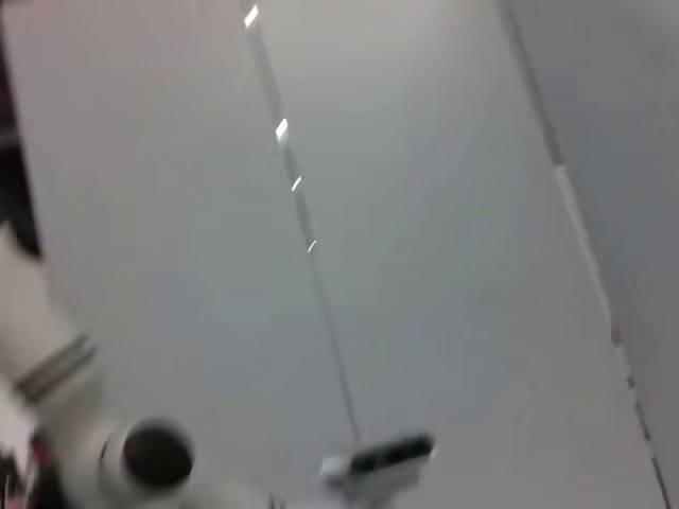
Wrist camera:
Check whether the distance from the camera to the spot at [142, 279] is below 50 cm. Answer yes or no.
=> No
